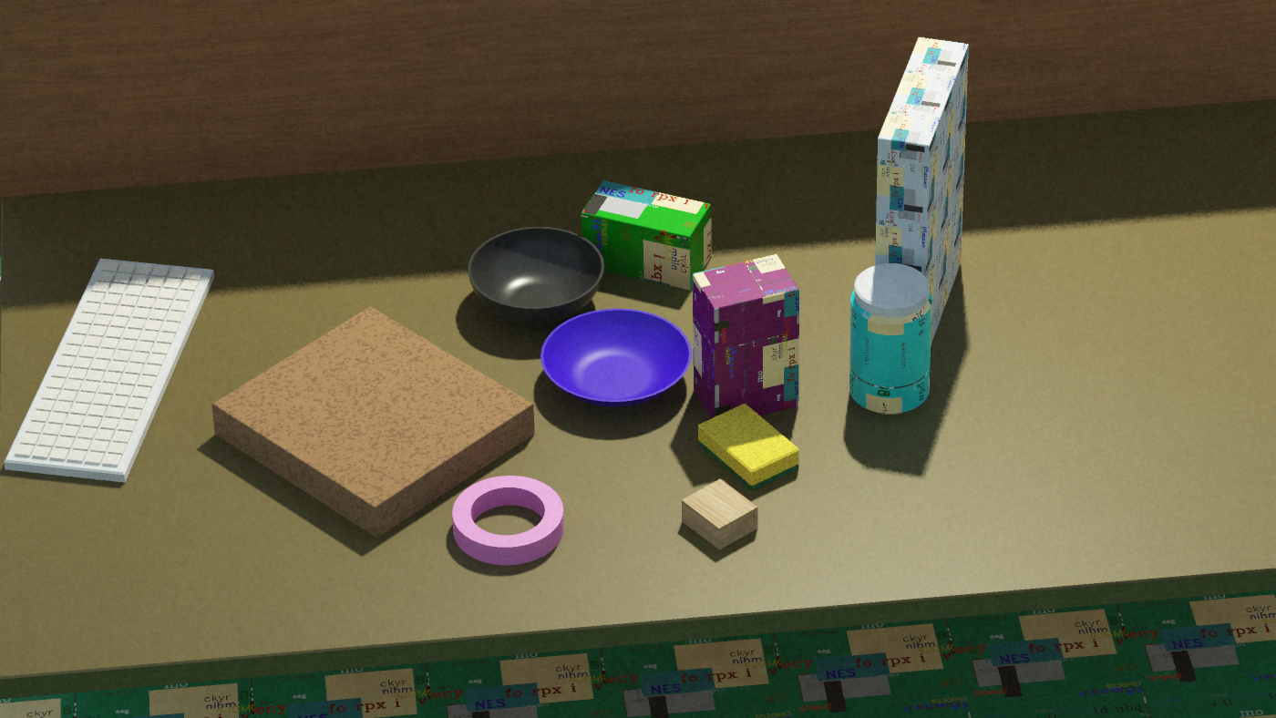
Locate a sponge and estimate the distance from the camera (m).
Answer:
[748,446], 4.497 m

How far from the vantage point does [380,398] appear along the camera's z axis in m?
4.548

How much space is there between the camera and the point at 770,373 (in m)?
4.550

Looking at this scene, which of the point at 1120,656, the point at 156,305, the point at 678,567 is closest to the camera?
the point at 678,567

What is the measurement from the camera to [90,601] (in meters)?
4.366

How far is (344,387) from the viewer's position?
4.564 meters

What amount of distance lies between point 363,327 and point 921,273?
60.4 cm

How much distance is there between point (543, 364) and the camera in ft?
15.095

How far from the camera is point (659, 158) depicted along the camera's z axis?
4.952 m

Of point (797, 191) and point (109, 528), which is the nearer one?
point (109, 528)

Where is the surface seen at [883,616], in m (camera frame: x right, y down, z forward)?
(0.247, 0.258, 4.356)

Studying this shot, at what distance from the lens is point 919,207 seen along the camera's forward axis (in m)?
4.512

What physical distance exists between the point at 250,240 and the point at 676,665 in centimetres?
77.6

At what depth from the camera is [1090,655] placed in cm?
519.4

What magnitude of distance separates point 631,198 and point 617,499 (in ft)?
1.421

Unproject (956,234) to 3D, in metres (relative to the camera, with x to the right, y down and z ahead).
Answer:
(0.347, -0.135, 4.725)

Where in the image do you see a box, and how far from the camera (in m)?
(925, 169), 4.480 m

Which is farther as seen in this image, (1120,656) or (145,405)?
(1120,656)

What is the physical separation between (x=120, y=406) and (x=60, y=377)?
0.283ft
